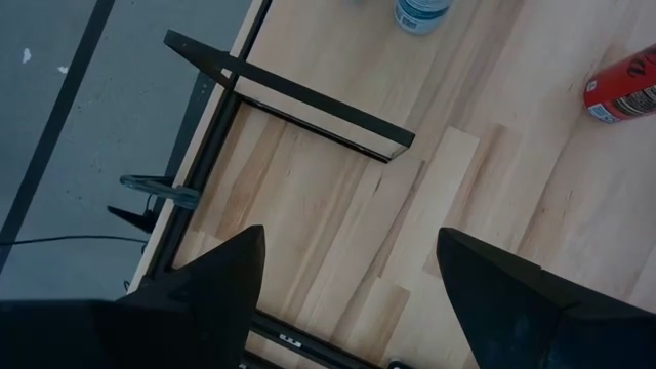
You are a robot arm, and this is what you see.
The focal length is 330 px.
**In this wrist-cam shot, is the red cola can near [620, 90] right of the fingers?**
yes

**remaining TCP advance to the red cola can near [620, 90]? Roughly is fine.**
0.25 m

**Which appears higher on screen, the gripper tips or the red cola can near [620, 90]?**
the red cola can near [620, 90]

